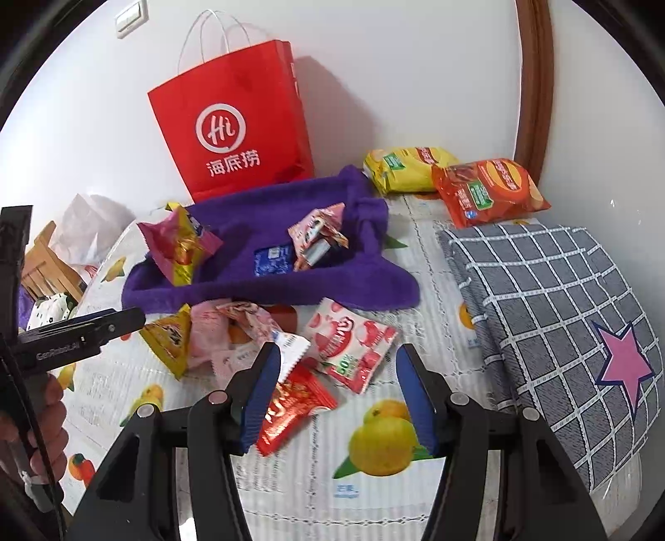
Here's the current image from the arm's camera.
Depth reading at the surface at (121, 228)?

532 mm or so.

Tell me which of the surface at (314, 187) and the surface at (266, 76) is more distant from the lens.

Looks like the surface at (314, 187).

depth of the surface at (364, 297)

The depth is 243 mm.

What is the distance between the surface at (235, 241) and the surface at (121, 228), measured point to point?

That's roughly 523 mm.

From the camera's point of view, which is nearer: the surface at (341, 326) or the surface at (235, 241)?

Going with the surface at (341, 326).

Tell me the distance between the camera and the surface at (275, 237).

342 mm from the camera.

